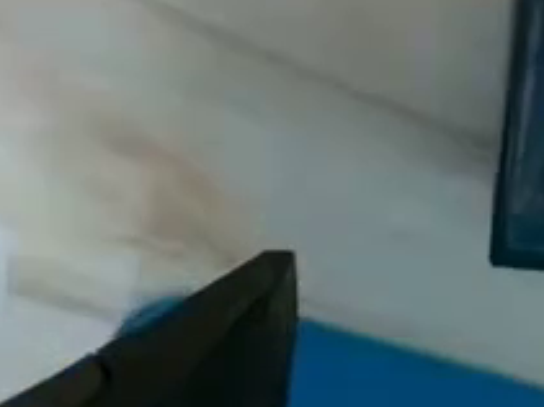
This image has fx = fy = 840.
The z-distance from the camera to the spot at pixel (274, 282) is 9.7 centimetres.
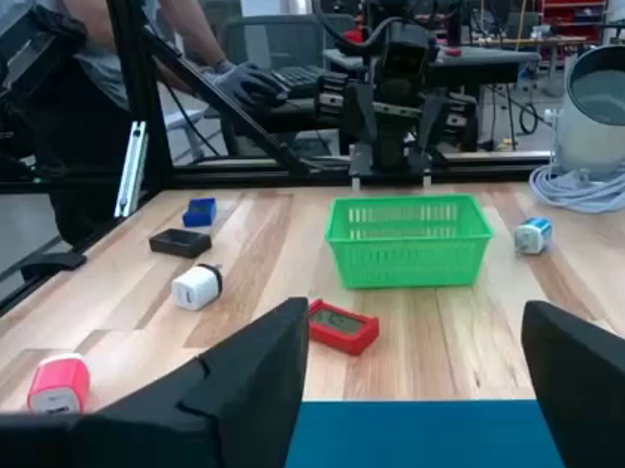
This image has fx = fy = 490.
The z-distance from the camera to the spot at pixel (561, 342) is 8.3 centimetres.
